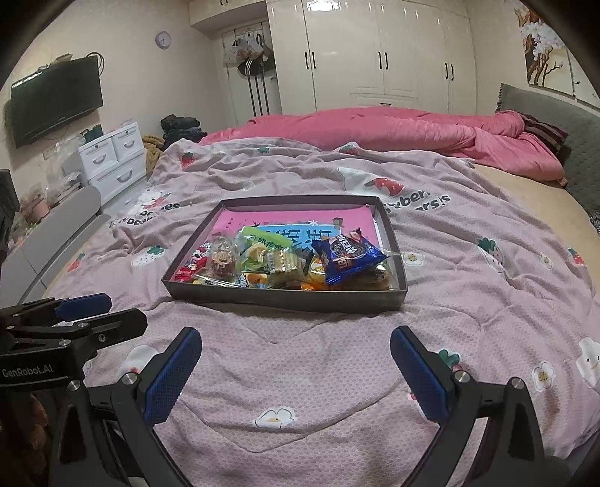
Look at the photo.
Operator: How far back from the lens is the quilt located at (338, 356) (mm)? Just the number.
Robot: 208
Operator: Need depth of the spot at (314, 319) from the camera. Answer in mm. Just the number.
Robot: 247
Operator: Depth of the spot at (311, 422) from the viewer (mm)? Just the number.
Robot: 156
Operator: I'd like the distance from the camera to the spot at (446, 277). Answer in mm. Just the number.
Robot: 254
